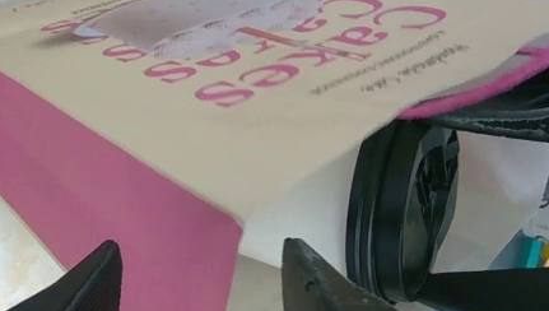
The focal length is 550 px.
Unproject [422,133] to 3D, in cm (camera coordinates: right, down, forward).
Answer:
(5.3, -0.8, 21.1)

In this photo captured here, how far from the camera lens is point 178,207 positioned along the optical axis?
14.1 cm

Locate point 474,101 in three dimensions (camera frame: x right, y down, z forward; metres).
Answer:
(0.069, -0.019, 0.205)

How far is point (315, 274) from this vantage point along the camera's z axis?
0.375ft

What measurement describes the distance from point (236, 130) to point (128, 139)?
3.2cm

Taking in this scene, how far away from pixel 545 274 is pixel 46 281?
1.060 feet

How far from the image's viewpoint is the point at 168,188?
0.465 feet

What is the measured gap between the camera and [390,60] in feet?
0.66

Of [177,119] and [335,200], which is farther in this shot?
[335,200]

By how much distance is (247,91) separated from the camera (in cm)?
18.5

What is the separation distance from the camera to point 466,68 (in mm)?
191

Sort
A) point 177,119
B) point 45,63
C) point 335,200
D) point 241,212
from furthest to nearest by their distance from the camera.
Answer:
point 45,63 → point 335,200 → point 177,119 → point 241,212

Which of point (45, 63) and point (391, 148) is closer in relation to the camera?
point (391, 148)

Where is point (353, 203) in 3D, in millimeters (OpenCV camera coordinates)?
(28, 18, 205)

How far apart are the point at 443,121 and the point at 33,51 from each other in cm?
18.2

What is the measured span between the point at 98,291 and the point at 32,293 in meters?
0.32

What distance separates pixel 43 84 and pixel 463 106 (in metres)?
0.15

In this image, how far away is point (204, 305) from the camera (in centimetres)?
14.5

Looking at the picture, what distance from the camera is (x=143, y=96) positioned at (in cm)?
18.5

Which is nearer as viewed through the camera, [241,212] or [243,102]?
[241,212]

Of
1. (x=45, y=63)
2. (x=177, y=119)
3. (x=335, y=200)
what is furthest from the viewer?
(x=45, y=63)

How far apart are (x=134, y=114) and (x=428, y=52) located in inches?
4.20

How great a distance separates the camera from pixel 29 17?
318 millimetres
